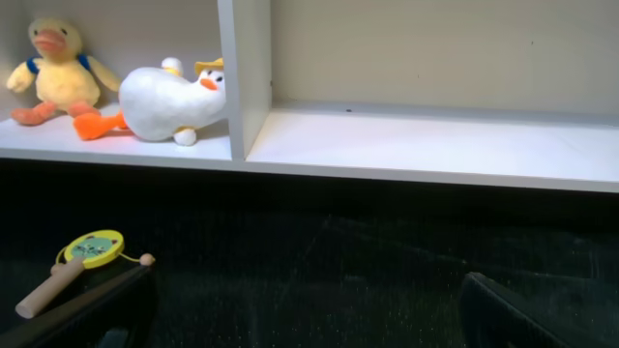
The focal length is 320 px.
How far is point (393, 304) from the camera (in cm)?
27.8
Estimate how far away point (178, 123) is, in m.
0.323
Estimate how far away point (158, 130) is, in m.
0.327
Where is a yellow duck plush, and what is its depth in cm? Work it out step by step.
Position in the image: (63, 71)
Endpoints: (50, 19), (68, 113)
Size in the image = sqrt((68 - 50)**2 + (113 - 19)**2) = 96 px
Physical size ~ 11.1 cm
Depth = focal length * physical size / size in the image = 320 * 11.1 / 96 = 37.0 cm
